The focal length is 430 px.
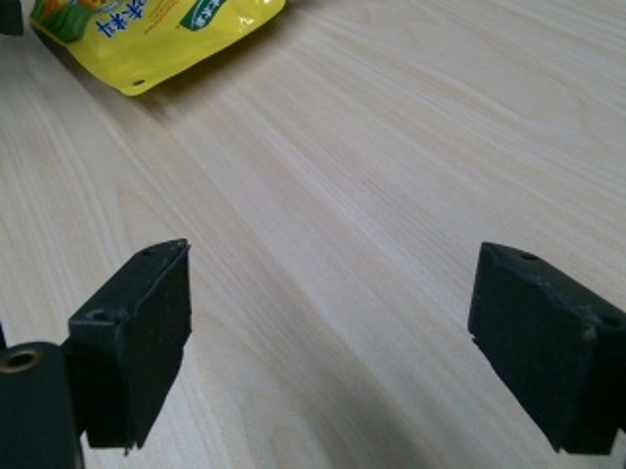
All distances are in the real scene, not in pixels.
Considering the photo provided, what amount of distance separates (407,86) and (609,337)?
16.9 centimetres

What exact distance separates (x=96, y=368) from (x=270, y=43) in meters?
0.230

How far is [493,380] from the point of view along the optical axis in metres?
0.131

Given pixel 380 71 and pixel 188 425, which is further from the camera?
pixel 380 71

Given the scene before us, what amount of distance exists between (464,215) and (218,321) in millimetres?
101

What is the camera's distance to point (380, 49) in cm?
23.0

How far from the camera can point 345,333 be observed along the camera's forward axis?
0.146m

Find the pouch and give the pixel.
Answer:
[159,32]

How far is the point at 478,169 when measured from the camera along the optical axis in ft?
0.577

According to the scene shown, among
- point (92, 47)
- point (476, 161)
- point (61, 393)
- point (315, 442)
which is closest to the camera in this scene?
point (61, 393)

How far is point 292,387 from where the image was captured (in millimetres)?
138

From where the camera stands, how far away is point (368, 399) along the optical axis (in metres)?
0.133

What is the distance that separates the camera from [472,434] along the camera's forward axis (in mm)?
124

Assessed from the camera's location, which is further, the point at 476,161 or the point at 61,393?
the point at 476,161

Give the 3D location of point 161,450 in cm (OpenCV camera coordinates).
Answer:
(-4.9, 6.9, 13.3)

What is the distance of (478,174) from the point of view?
0.573ft

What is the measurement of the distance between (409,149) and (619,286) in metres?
0.091

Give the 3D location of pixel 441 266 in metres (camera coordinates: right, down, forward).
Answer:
(0.046, 0.012, 0.155)
